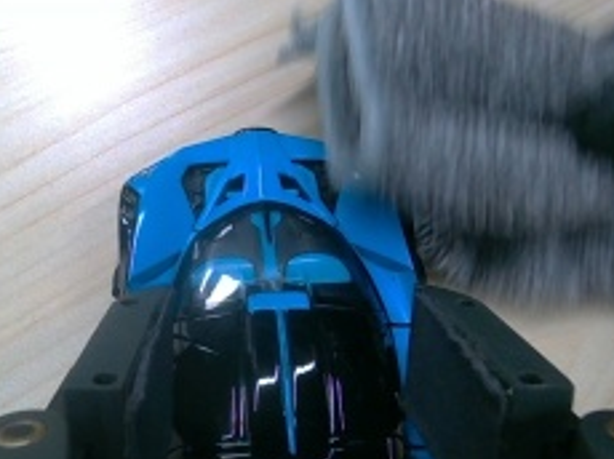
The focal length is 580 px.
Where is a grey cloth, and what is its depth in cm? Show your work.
Position in the image: (455, 76)
Edge pixels: (512, 298), (605, 39)
Size in pixels = √((605 - 512)² + (298 - 39)²) = 275 px
True size ≈ 6.4 cm
Depth = focal length × true size / size in pixels = 580 × 6.4 / 275 = 13.5 cm
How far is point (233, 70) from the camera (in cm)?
18.7
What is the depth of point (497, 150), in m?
0.13
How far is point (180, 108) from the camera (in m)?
0.18
